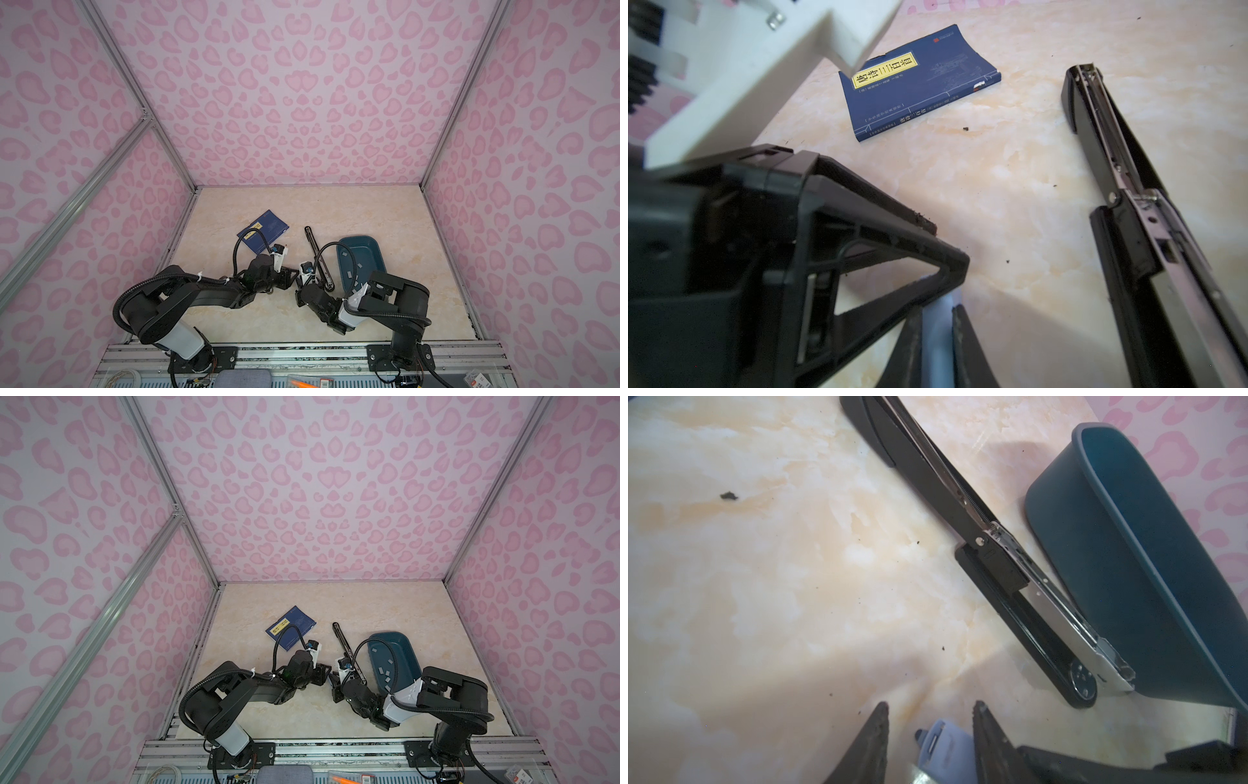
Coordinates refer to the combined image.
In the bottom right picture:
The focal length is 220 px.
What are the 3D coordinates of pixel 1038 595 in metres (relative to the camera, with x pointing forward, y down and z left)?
(0.147, 0.004, -0.074)

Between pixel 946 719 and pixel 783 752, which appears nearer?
pixel 783 752

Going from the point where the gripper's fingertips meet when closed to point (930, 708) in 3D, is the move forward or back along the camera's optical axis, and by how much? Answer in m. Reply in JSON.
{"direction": "forward", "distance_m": 0.025}

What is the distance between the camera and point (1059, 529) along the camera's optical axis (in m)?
0.194

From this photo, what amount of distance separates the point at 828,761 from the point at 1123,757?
223 millimetres

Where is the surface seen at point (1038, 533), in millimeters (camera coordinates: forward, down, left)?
(213, -52, -106)

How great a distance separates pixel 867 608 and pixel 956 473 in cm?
10.5

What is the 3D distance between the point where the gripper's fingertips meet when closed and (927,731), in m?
0.027

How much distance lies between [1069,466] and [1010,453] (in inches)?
3.80

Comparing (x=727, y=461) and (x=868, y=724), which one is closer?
(x=868, y=724)

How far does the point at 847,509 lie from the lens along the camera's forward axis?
13.6 cm

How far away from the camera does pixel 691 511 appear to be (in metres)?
0.100

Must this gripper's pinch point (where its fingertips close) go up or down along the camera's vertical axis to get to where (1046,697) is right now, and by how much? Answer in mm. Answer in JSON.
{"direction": "down", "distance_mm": 22}

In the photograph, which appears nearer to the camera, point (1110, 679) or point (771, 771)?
point (771, 771)

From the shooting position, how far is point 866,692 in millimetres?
108

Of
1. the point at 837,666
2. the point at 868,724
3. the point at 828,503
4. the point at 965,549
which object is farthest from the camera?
the point at 965,549

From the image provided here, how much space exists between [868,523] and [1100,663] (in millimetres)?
177

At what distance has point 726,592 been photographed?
0.096 meters

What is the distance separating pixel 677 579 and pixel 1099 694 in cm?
28.3

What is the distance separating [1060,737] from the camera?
15.3cm

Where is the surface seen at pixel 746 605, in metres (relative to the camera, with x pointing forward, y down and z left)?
(0.098, 0.007, 0.083)

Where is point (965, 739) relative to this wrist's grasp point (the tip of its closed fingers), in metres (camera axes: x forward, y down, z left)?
(0.006, 0.014, -0.017)

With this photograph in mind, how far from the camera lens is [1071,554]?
0.637 ft

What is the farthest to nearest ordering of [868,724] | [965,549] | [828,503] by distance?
[965,549] > [828,503] > [868,724]

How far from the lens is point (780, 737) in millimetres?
89

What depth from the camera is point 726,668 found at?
8.9 centimetres

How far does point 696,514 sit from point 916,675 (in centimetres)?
12.9
